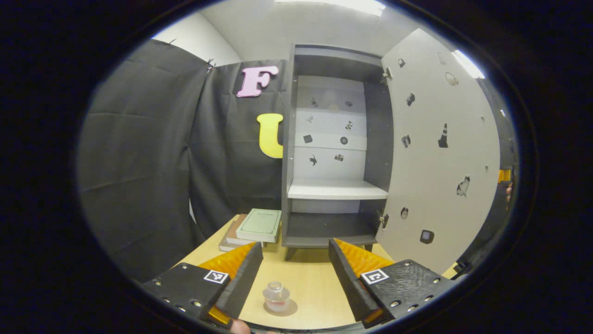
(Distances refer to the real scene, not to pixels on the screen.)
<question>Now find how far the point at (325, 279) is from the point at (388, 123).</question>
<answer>About 71.0cm</answer>
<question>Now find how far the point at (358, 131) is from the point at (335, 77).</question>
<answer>About 37.8cm</answer>
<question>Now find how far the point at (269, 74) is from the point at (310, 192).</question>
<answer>About 104.1cm</answer>
